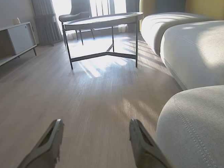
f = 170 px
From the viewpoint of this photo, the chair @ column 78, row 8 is 140.7 inches away.
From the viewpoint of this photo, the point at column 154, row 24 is 79.8 inches away.
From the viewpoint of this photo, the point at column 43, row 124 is 39.0 inches away.
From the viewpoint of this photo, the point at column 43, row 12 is 145.6 inches away.
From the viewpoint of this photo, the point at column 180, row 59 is 43.5 inches away.
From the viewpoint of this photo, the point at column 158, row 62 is 69.6 inches away.
